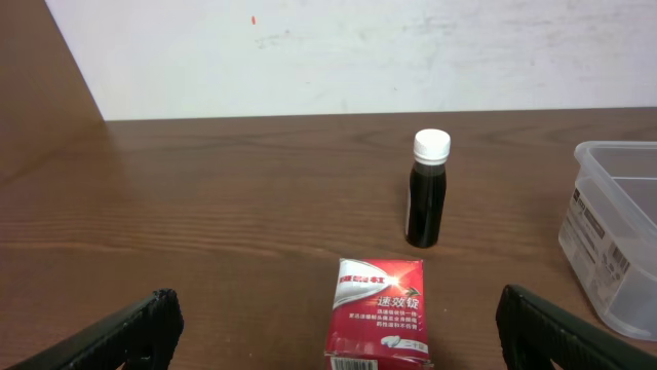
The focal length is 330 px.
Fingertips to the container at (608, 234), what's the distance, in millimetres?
239 mm.

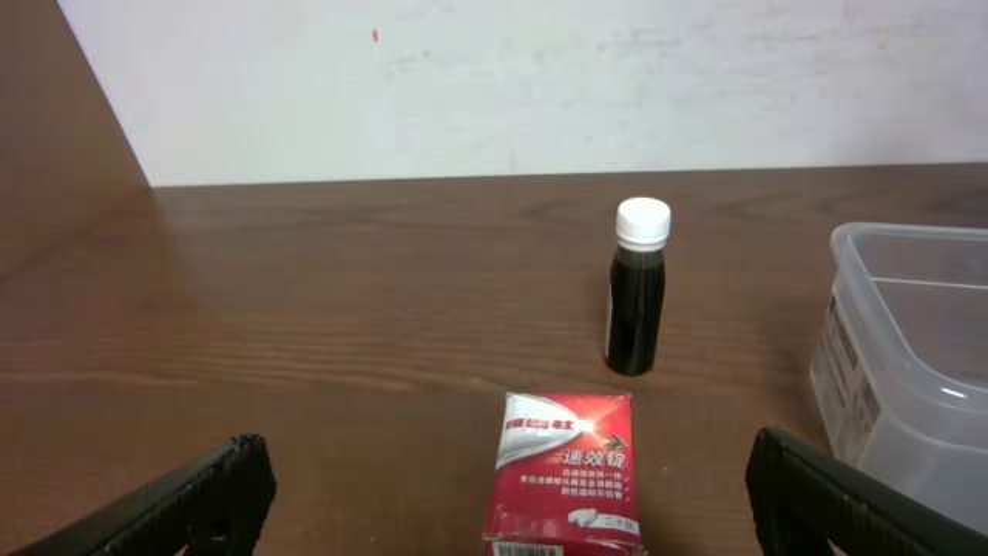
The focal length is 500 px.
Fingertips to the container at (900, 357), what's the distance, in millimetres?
188 mm.

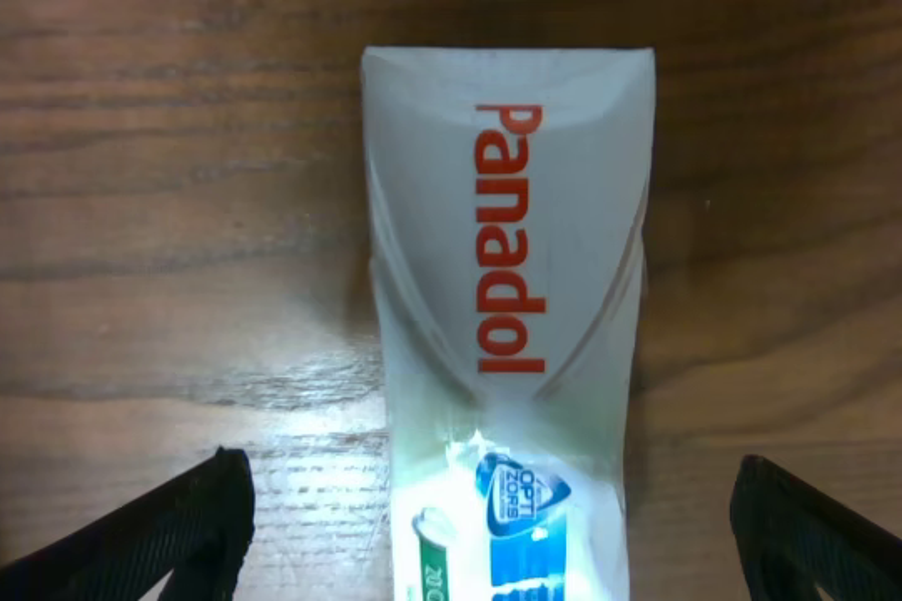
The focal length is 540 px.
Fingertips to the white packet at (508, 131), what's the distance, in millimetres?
62 mm.

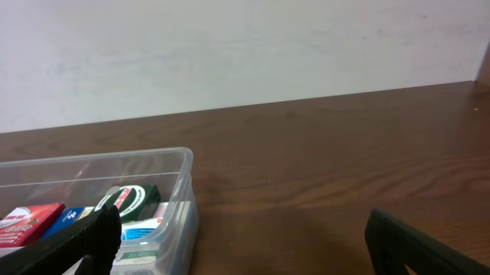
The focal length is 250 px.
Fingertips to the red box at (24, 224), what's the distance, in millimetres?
328 mm.

